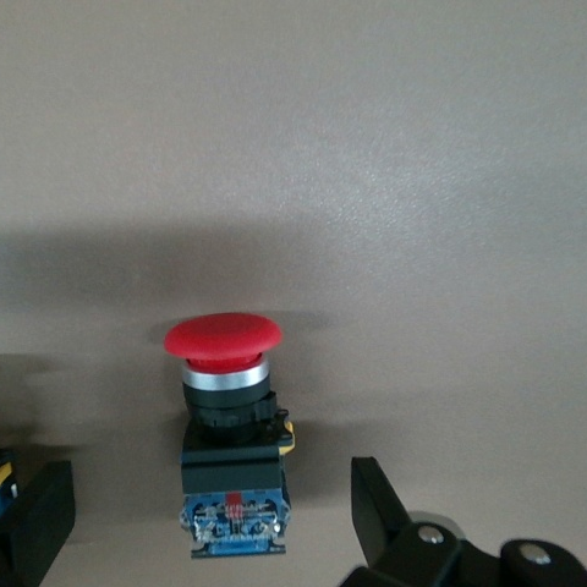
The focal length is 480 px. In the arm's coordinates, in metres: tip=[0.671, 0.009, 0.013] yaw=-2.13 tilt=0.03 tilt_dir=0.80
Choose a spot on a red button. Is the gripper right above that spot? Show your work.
Red button: at (225, 442)
Where the gripper would land: (212, 467)
Gap right in the image ≈ 0.004 m
Gap up in the image ≈ 0.010 m
Image right, in the arm's axes = (cos(yaw), sin(yaw)) = (cos(-2.13), sin(-2.13)) = (-0.531, -0.848)
Image up, in the arm's axes = (-sin(yaw), cos(yaw)) = (0.848, -0.531)
Move = gap right × image right + gap up × image up = 0.004 × (-0.531, -0.848) + 0.010 × (0.848, -0.531) = (0.006, -0.009) m
Target = tip + move = (0.671, 0.009) + (0.006, -0.009) = (0.677, 0.000) m
Length of the move = √(0.006² + (-0.009)²) = 0.011 m
Lined up (within 0.02 m)? 0.011 < 0.02, so yes
